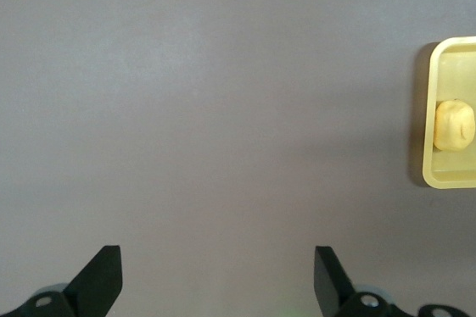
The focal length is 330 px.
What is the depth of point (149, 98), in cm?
60.5
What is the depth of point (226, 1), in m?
0.564
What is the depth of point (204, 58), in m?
0.585
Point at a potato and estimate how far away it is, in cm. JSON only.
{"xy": [455, 125], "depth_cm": 54.5}
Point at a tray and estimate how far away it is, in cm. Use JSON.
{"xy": [467, 179], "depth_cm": 59.0}
